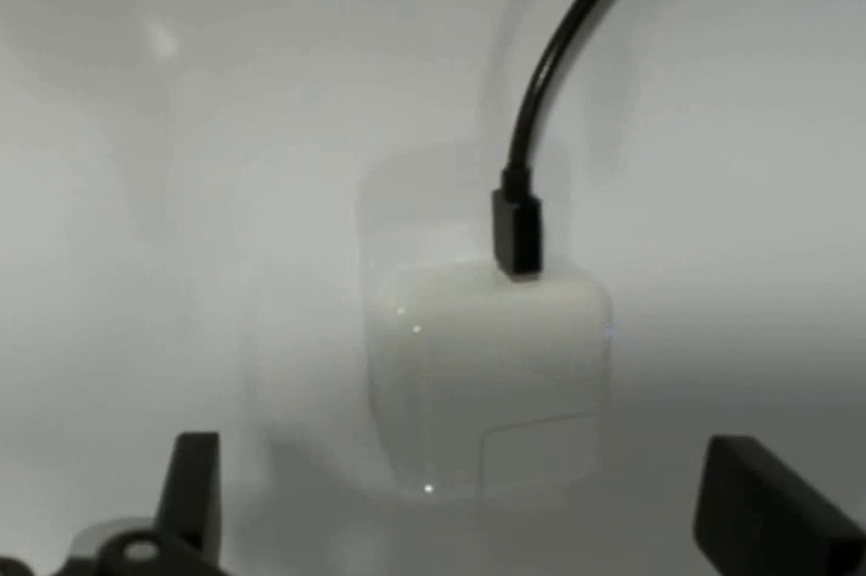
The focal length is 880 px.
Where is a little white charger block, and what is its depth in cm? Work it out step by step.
Pixel: (485, 344)
Endpoints: (483, 259), (501, 489)
Size in pixels = √((501 − 483)² + (489 − 259)²) = 231 px
Physical size ≈ 4.9 cm
Distance = focal length × physical size / size in pixels = 880 × 4.9 / 231 = 18.7 cm
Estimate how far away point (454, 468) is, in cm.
18.2
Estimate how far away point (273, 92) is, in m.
0.177
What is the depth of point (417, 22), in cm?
17.5
